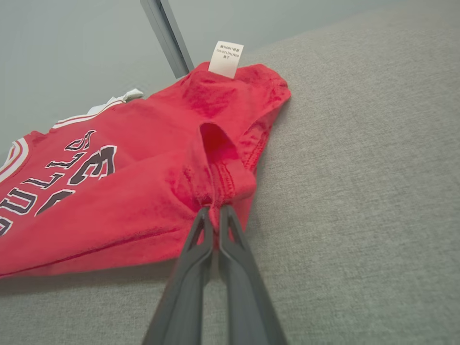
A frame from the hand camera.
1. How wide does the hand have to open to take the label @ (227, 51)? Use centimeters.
2.5 centimeters
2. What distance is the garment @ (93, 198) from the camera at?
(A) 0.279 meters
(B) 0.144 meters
(B) 0.144 meters
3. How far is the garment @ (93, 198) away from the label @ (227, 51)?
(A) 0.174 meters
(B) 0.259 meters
(A) 0.174 meters
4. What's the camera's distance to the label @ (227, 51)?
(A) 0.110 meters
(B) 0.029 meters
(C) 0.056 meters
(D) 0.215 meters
(D) 0.215 meters
